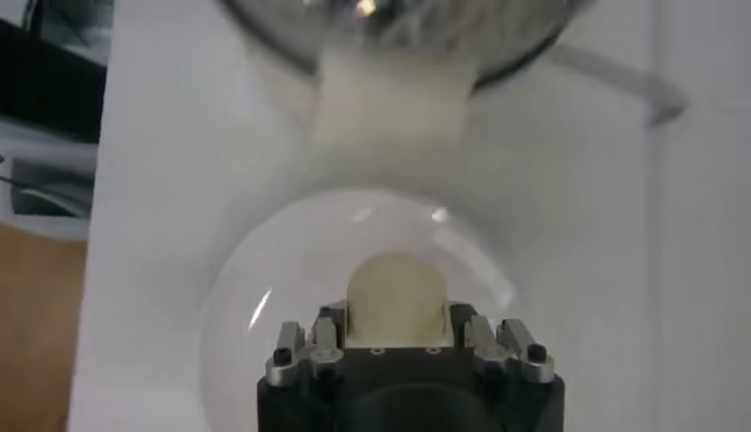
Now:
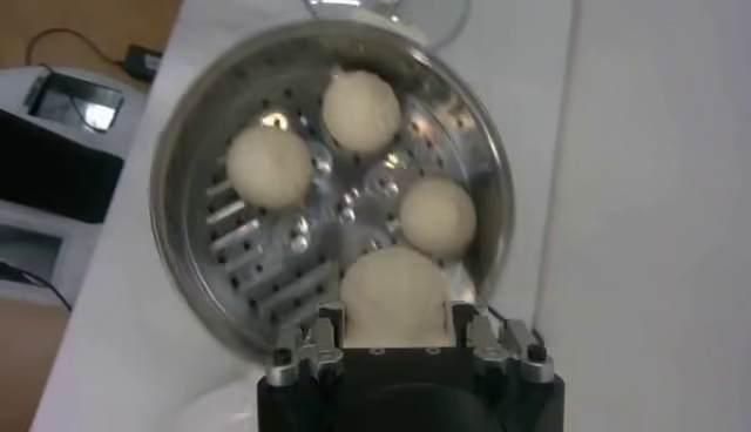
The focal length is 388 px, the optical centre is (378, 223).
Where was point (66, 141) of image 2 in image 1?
[70, 53]
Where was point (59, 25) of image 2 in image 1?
out of view
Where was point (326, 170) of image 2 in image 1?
out of view
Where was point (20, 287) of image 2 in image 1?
[67, 222]
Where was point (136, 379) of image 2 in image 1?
[188, 219]
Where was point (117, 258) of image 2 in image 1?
[135, 82]
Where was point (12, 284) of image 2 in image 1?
[59, 221]
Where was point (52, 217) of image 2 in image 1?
[79, 146]
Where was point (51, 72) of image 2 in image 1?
out of view
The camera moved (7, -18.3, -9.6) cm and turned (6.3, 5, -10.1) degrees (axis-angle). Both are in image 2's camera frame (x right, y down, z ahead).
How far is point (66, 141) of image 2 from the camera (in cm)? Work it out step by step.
In image 1: (70, 53)
Lens distortion: small
Corrected for the turn = (70, 53) rotated by (-6.3, -5, 10.1) degrees = (61, 37)
Disparity in y = 37 - 141 = -104 px
Pixels from centre = 37 - 223 = -186 px
Depth = (focal length * move down - pixels from centre * move ahead) / disparity = (388 * (-18.3) - (-186) * (-9.6)) / (-104) = (-7100.4 - 1785.6) / (-104) = -8886 / (-104) = 85.4 cm
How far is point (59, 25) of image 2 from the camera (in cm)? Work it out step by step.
In image 1: out of view, so can't triangulate
Estimated depth ≈ 117.8 cm
